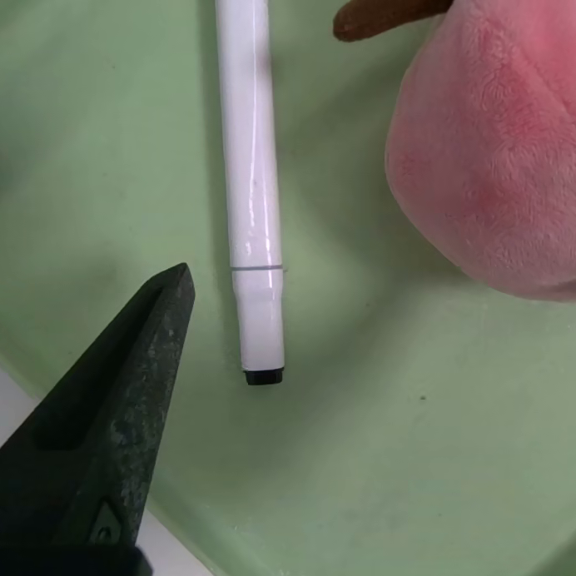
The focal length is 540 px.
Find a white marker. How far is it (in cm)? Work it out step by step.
Position in the image: (260, 277)
Endpoints: (227, 193), (277, 190)
Size in pixels = √((277 - 227)² + (193 - 190)²) = 50 px
Actual size ≈ 1.5 cm
Depth = focal length × actual size / size in pixels = 540 × 1.5 / 50 = 16.2 cm
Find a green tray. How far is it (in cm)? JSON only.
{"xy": [438, 463], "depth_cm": 19.2}
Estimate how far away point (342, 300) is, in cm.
18.4
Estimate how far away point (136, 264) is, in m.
0.176
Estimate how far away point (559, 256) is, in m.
0.120
